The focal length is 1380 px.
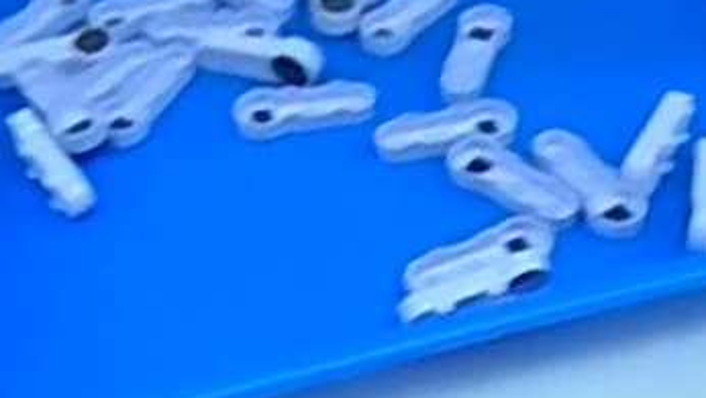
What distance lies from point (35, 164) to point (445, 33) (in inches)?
6.64

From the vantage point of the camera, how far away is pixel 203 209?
0.50 metres

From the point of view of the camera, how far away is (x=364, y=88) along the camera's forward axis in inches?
20.55

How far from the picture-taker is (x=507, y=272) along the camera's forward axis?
17.90 inches

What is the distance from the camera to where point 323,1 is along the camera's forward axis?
558 millimetres

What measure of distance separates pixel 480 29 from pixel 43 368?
21.7 centimetres

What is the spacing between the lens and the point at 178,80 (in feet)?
1.75

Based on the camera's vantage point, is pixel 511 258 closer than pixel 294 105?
Yes

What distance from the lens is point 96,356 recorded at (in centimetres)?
45.1

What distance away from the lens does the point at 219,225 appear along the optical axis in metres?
0.50

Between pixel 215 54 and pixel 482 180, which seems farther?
pixel 215 54

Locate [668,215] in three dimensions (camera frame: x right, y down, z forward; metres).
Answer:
(0.110, 0.006, 0.477)

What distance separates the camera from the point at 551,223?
0.47m

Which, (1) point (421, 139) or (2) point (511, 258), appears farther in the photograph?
(1) point (421, 139)

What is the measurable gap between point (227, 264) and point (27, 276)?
0.222ft

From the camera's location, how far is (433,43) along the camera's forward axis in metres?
0.55

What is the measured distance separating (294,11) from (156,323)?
0.16 metres

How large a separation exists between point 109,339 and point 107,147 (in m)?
0.09

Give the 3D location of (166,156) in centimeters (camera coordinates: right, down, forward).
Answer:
(-6.9, -1.6, 51.3)

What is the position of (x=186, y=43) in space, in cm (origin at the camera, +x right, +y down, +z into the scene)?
(-6.6, -6.2, 54.7)
